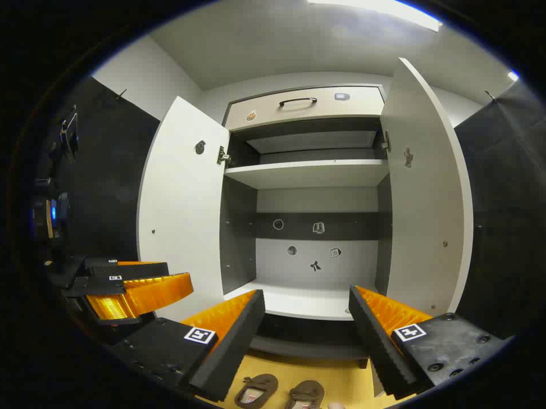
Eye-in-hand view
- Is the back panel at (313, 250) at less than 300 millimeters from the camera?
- no
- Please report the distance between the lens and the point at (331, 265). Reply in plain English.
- It's 639 millimeters away.
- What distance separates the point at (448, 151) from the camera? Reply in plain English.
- Somewhere near 127 millimeters.
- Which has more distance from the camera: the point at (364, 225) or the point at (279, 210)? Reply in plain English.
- The point at (279, 210) lies farther out.
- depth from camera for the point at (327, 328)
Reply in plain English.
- 500 millimeters.
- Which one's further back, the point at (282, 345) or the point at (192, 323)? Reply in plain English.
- The point at (282, 345) is more distant.
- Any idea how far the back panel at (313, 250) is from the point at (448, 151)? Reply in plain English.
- Straight line: 619 millimeters.
